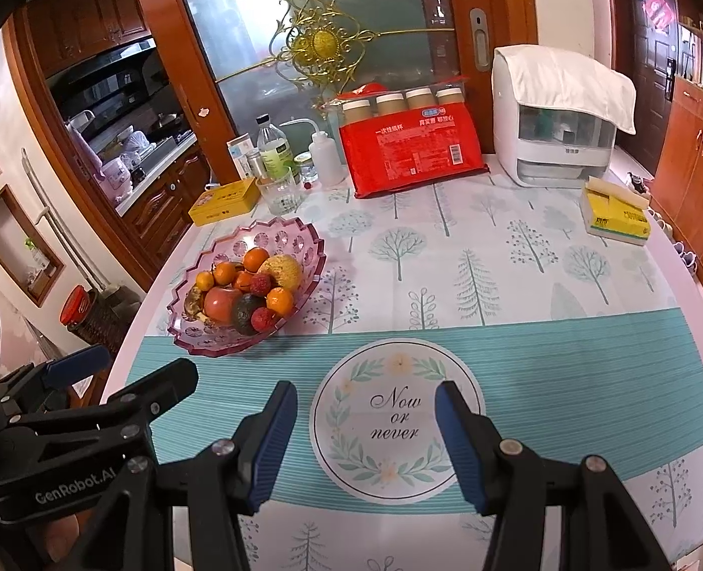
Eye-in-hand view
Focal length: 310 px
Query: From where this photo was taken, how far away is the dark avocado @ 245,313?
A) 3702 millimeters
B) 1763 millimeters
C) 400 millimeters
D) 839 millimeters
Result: C) 400 millimeters
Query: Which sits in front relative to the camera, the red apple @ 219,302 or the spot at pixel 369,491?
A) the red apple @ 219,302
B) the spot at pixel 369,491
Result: B) the spot at pixel 369,491
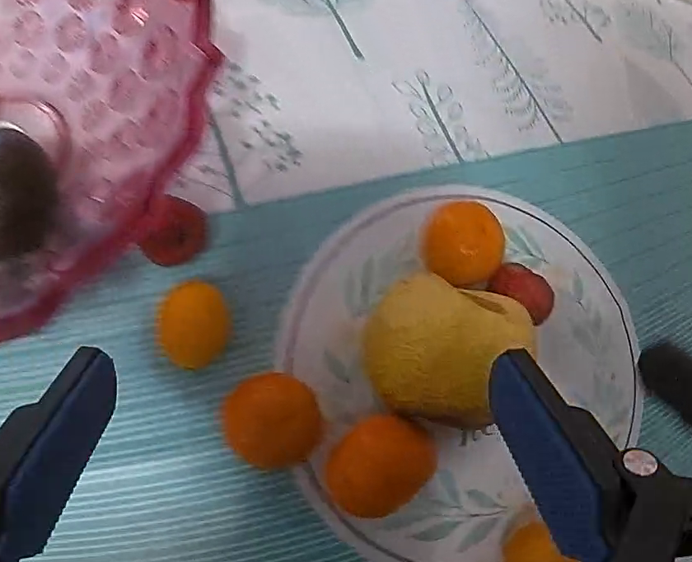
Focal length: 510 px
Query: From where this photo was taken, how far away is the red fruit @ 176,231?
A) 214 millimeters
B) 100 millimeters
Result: A) 214 millimeters
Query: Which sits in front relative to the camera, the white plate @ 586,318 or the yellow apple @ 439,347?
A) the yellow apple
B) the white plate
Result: A) the yellow apple
